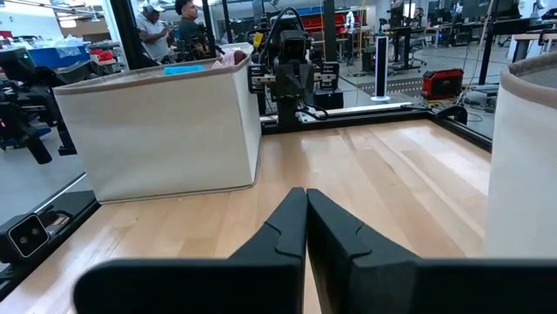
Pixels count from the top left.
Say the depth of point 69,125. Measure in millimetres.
about 438 mm

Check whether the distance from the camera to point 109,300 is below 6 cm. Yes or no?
yes

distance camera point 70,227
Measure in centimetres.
about 42.4 cm

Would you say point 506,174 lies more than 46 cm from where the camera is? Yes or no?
no

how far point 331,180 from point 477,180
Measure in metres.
about 0.225 m

